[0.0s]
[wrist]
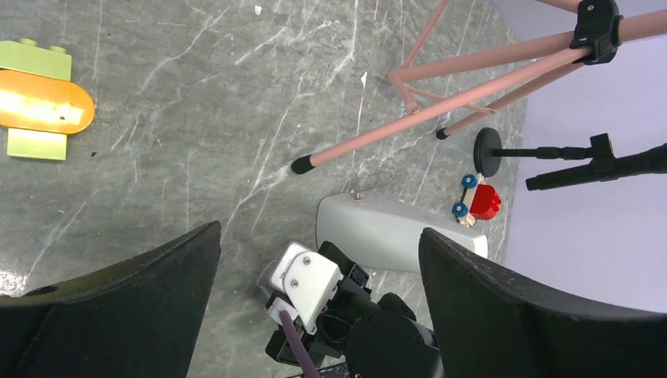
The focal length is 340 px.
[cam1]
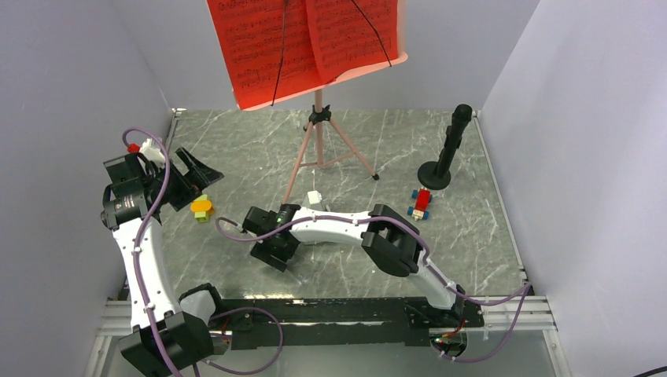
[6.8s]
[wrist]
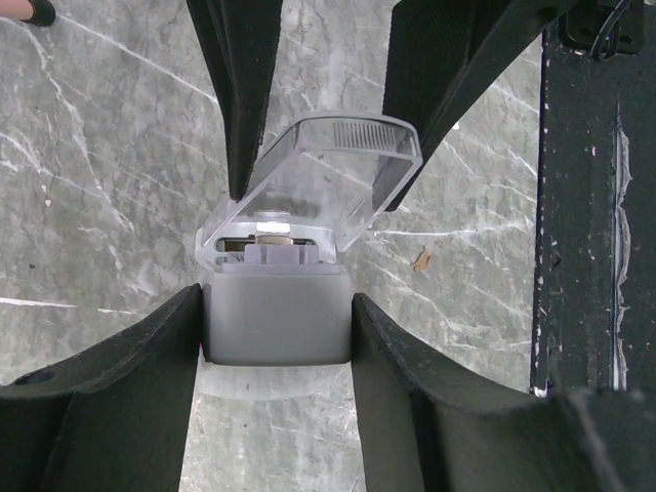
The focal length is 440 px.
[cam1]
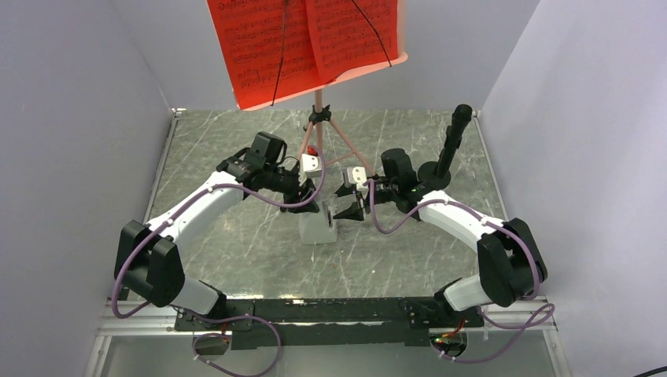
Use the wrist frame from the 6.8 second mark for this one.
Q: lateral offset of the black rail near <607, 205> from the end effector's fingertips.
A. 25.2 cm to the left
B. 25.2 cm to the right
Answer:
B
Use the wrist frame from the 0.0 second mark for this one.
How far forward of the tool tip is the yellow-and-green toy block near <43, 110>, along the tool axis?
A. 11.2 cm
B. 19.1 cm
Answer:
A
